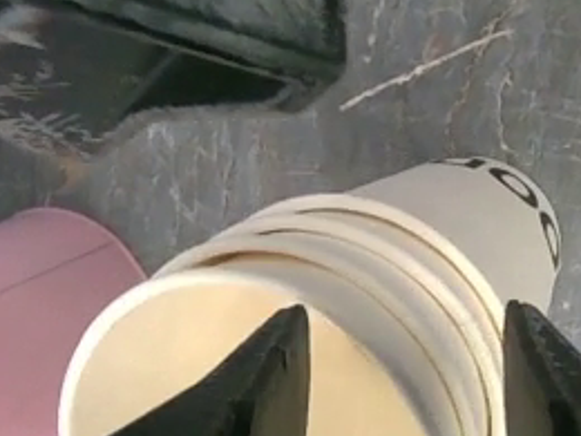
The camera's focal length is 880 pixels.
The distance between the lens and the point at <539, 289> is 24.8 cm.
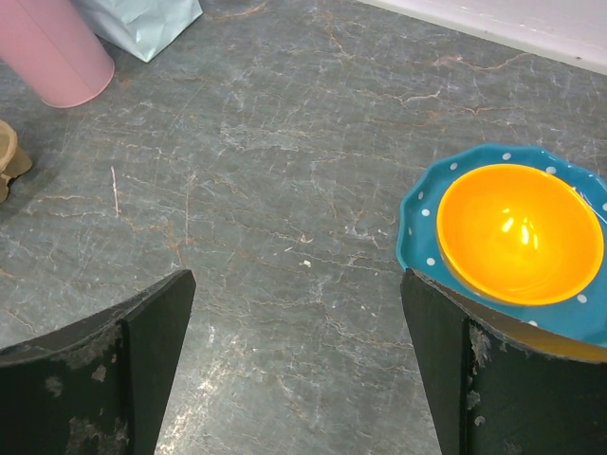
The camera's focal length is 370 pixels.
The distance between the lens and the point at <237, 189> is 39.0 cm.
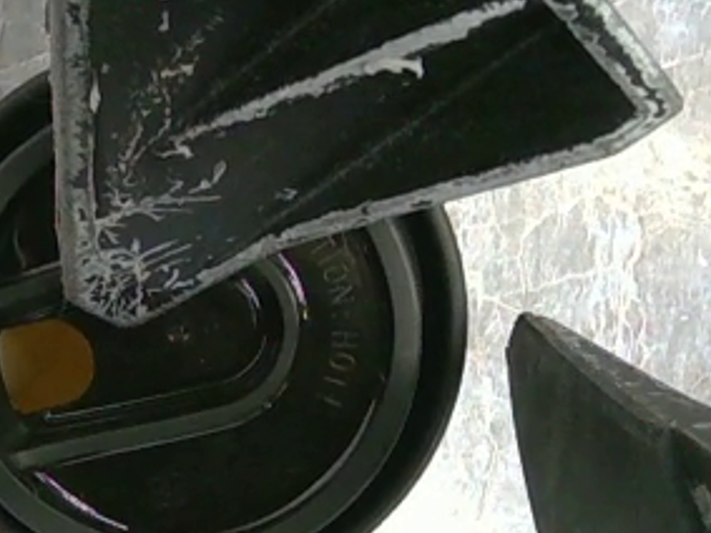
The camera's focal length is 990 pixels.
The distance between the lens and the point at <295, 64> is 9.9 cm.
